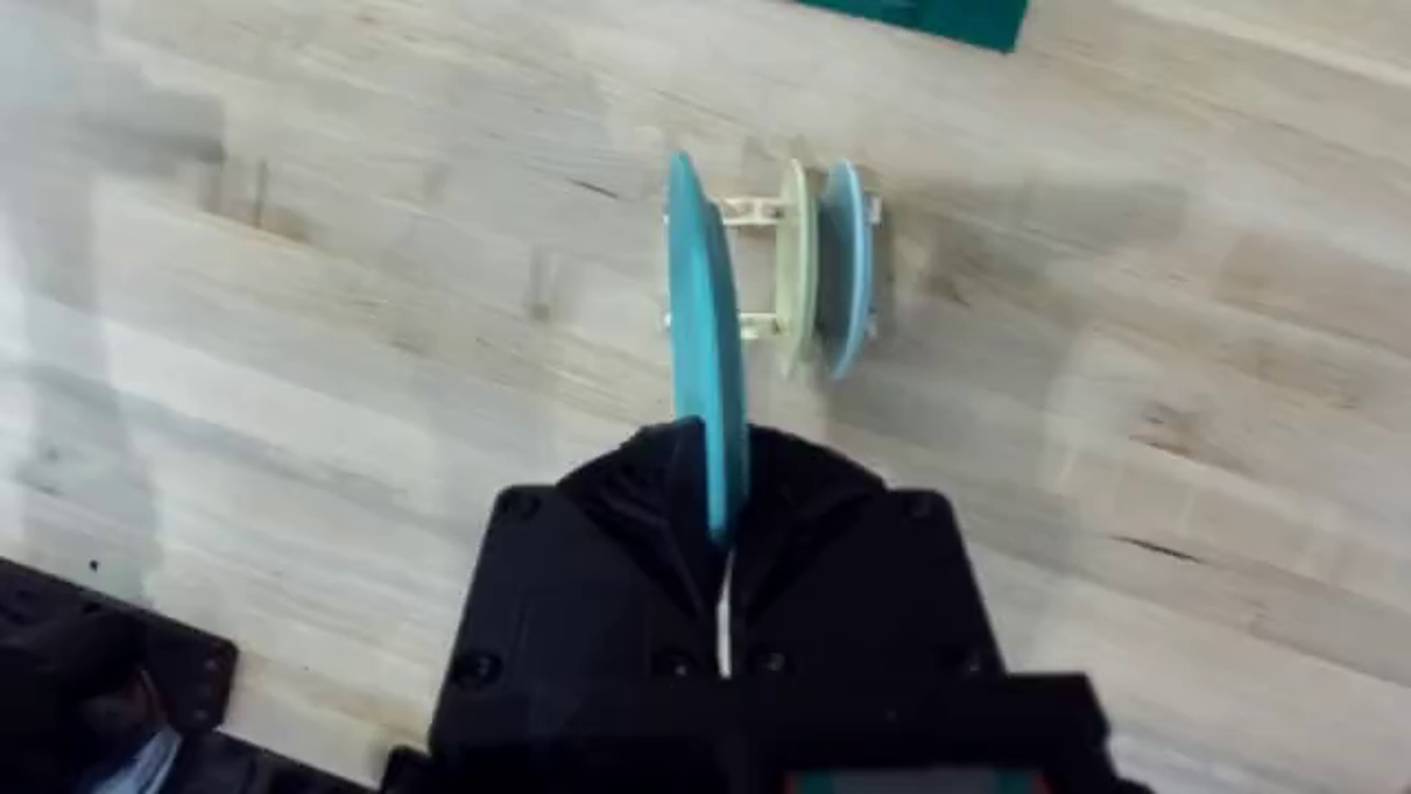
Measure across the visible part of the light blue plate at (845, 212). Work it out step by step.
Actual span ~ 10.3 cm
Edges: (843, 376), (847, 164)
Span in the image = sqrt((847 - 843)**2 + (376 - 164)**2) = 212 px
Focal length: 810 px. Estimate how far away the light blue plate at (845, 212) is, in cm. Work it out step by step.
Distance from the camera = focal length * actual span / span in the image = 810 * 10.3 / 212 = 39.4 cm
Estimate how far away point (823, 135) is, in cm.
47.2
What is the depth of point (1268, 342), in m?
0.461
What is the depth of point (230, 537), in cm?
55.9
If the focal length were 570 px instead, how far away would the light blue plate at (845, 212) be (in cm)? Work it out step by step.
Distance from the camera = focal length * actual span / span in the image = 570 * 10.3 / 212 = 27.7 cm
